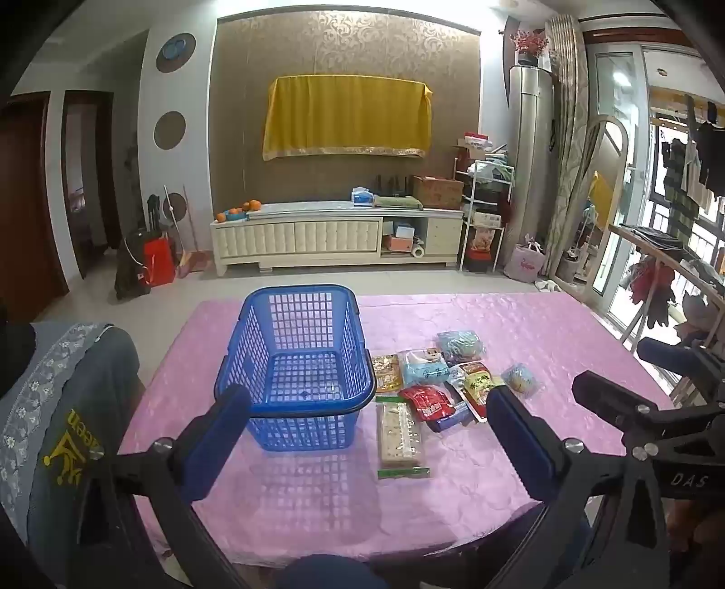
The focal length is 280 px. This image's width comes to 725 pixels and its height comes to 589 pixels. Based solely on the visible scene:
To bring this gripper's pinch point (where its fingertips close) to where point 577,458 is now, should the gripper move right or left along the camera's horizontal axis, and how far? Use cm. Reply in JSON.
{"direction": "right", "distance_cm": 5.9}

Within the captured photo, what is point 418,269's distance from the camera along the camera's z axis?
192.6 cm

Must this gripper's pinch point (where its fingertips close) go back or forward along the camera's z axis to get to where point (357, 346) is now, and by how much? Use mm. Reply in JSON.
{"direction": "forward", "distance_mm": 221}

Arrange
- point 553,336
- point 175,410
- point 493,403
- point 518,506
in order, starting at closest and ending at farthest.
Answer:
point 493,403
point 518,506
point 175,410
point 553,336

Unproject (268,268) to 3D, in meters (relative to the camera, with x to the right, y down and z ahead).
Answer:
(-0.667, -0.234, 1.783)

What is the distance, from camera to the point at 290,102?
1.447 metres

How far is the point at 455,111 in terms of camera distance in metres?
1.669

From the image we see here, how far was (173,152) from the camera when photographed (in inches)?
58.37

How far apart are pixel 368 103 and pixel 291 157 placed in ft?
2.192

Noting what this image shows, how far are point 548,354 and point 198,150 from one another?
229.8 cm

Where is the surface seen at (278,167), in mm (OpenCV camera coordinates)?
(-634, -979, 1762)

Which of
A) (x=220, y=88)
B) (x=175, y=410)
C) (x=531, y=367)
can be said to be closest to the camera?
(x=175, y=410)

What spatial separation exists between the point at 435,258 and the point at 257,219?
124.8 cm

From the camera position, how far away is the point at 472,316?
0.645 m

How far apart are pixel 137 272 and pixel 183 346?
151.9 cm

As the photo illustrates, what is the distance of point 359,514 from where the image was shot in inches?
10.21

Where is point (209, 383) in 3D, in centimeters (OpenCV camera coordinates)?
(-27.9, 14.0, 42.0)

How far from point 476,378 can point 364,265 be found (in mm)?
1568

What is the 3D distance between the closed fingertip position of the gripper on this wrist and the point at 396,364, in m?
0.369

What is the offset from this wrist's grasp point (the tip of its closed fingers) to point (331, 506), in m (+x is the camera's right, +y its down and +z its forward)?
(-0.042, 0.209, 0.136)

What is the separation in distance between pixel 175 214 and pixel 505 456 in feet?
7.812

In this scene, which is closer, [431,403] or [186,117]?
[431,403]

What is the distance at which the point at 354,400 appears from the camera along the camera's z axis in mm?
265

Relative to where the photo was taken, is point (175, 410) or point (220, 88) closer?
point (175, 410)

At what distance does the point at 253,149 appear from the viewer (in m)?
1.654

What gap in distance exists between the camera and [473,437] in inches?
14.10

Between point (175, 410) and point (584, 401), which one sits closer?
point (584, 401)
